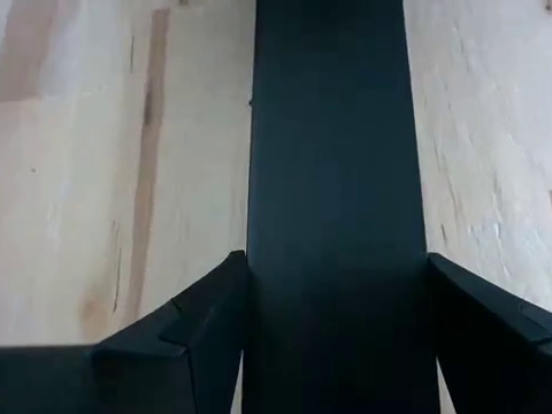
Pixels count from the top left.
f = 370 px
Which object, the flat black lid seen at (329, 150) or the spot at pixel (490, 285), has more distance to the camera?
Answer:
It would be the flat black lid seen at (329, 150).
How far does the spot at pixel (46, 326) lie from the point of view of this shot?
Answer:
16.0cm, roughly.
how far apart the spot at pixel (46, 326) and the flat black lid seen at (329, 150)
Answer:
approx 14.0cm
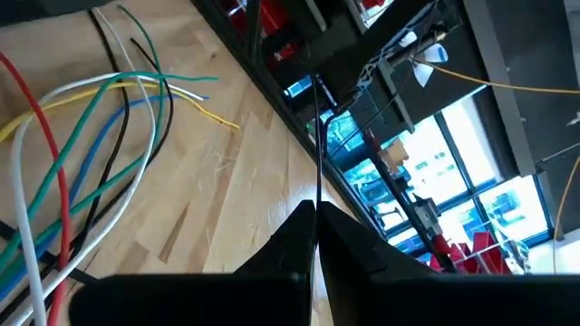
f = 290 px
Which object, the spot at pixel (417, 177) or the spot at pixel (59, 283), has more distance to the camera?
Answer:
It would be the spot at pixel (417, 177).
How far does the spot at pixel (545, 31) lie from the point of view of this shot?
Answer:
281.7cm, roughly.
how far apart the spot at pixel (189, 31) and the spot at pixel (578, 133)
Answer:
approx 426.3cm
